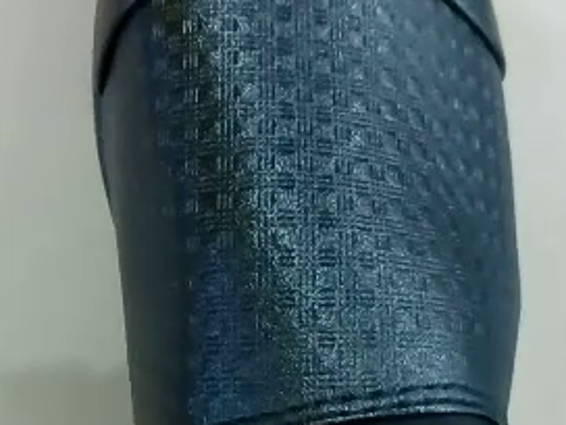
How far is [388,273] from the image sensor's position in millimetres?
112

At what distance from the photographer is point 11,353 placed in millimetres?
168

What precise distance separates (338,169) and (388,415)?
0.122ft

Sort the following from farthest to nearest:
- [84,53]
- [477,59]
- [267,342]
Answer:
[84,53] > [477,59] > [267,342]

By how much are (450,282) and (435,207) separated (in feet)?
0.04

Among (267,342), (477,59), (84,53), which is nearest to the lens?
(267,342)

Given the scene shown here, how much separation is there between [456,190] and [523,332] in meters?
0.09

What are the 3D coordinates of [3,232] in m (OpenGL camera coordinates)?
(-0.062, -0.003, -0.162)

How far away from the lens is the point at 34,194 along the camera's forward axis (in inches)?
6.36

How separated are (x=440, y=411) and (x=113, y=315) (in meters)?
0.09

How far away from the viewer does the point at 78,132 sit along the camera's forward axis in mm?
161

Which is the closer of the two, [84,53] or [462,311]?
[462,311]

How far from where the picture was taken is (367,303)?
110 mm

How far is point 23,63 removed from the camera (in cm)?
15.5

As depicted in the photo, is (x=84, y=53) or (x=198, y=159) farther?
(x=84, y=53)

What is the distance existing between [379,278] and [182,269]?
1.19 inches

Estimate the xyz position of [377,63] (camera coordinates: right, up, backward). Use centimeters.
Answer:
(1.6, 2.4, -12.3)

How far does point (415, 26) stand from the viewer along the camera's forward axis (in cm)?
12.8

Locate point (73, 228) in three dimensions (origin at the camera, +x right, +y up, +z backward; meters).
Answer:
(-0.047, -0.003, -0.165)

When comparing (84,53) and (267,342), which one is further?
(84,53)

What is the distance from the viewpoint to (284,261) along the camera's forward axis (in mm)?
111

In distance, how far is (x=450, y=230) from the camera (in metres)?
0.12
